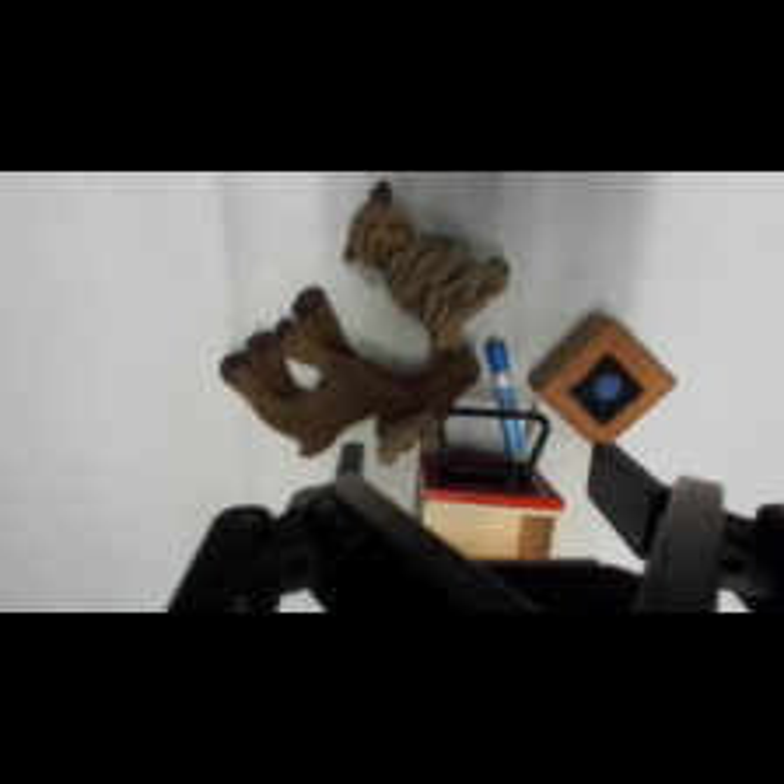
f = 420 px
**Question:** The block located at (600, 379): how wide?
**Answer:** 95 mm.

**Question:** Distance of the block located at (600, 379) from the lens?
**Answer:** 368 mm.

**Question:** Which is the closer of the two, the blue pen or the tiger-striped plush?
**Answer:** The tiger-striped plush.

